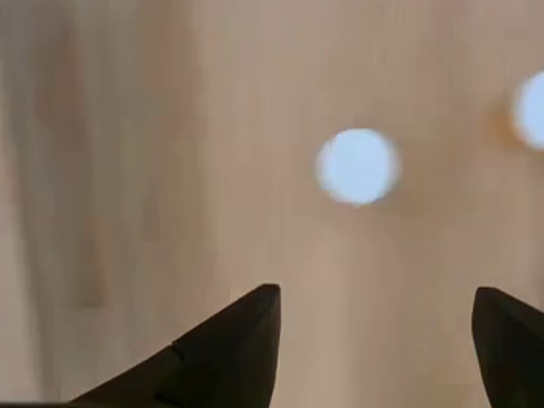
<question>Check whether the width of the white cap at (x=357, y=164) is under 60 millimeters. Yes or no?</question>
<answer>yes</answer>
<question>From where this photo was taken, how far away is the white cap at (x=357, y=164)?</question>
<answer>11.6 inches from the camera.</answer>
